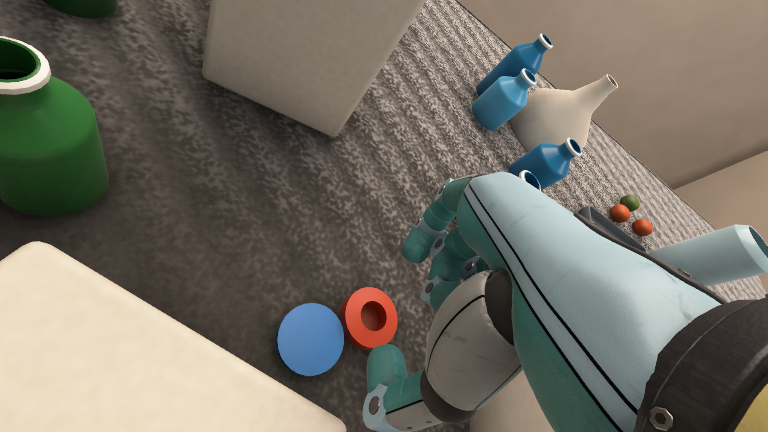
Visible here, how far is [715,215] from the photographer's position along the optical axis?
6.361ft

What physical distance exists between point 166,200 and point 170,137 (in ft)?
0.152

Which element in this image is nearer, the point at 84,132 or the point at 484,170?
the point at 84,132

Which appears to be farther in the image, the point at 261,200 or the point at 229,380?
the point at 261,200

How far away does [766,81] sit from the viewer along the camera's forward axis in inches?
66.55

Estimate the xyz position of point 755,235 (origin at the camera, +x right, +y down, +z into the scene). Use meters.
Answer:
(0.502, 0.026, 0.450)

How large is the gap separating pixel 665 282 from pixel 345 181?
9.05 inches

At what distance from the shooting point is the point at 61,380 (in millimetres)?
104

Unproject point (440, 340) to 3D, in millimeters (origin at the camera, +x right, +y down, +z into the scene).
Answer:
(18, 39, 104)

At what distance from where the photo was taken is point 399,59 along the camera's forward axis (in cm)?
40.2

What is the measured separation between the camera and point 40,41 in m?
0.201

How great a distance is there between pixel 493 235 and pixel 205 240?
0.561 feet

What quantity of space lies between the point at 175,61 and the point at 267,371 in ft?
0.739

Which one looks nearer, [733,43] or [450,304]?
[450,304]

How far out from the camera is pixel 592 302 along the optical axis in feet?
0.229

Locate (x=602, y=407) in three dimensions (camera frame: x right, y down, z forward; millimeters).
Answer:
(40, 35, 61)

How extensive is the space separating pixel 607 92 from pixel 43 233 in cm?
54.4

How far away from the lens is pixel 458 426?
0.232 meters

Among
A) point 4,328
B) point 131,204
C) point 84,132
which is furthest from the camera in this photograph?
point 131,204

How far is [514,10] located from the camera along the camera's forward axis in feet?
5.704

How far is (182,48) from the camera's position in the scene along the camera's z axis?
0.823 ft

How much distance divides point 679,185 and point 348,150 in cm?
283.4

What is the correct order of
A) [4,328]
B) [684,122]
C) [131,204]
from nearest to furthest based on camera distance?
[4,328]
[131,204]
[684,122]
